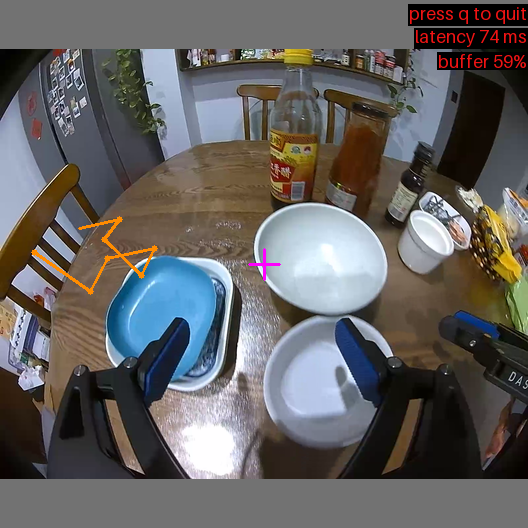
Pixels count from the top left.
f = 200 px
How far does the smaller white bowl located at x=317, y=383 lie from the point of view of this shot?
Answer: Approximately 0.177 metres.
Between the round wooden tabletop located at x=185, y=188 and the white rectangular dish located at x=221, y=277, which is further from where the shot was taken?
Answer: Looks like the round wooden tabletop.
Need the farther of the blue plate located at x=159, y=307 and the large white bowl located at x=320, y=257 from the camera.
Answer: The large white bowl, by depth.
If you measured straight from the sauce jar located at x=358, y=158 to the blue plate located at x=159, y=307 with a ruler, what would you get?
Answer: Somewhere around 0.307 metres.
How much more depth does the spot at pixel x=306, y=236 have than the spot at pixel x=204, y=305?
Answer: Estimated 0.041 metres.
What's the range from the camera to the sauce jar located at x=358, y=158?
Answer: The depth is 0.212 metres.
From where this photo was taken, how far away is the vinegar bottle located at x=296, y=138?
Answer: It's roughly 0.198 metres from the lens.
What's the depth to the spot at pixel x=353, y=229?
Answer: Around 0.233 metres.
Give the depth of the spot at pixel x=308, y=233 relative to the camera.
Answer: Depth: 0.249 metres.
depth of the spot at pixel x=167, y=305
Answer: Close to 0.215 metres.
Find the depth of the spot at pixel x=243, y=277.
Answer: The camera is 0.252 metres from the spot at pixel x=243, y=277.
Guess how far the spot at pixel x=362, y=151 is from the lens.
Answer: 0.204 metres or so.
